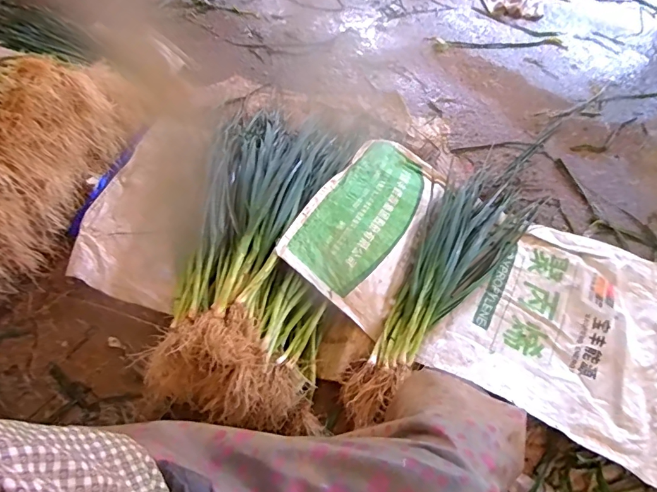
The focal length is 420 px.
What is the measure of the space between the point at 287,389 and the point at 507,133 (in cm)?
107.5

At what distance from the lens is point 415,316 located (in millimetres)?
884

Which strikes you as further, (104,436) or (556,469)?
(556,469)

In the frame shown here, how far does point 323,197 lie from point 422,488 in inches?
26.26

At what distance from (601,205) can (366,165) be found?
694 mm

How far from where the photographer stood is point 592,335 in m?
0.92

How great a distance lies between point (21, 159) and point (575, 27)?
2098mm

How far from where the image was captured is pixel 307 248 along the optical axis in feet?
2.89

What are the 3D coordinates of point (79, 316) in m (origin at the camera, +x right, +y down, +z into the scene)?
(-0.559, 0.158, 0.946)

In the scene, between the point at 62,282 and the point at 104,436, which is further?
the point at 62,282

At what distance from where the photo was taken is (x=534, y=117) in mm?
1409

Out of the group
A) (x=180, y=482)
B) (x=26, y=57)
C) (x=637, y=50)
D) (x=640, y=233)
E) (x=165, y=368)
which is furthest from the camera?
(x=637, y=50)

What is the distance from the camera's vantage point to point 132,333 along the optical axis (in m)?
0.92

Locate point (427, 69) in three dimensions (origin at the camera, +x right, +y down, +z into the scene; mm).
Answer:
(363, -651, 1546)

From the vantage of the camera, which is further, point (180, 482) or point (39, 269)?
point (39, 269)

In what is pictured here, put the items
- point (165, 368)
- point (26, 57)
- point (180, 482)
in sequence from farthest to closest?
point (26, 57)
point (165, 368)
point (180, 482)

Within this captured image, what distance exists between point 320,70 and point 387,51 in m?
0.29

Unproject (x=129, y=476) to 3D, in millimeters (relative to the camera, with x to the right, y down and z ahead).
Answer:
(-134, 156, 284)

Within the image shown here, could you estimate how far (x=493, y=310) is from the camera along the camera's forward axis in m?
0.97

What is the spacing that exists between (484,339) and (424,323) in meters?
0.15

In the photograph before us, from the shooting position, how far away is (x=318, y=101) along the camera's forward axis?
4.593ft

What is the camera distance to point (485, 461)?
43.0cm

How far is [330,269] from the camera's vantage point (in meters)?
0.89
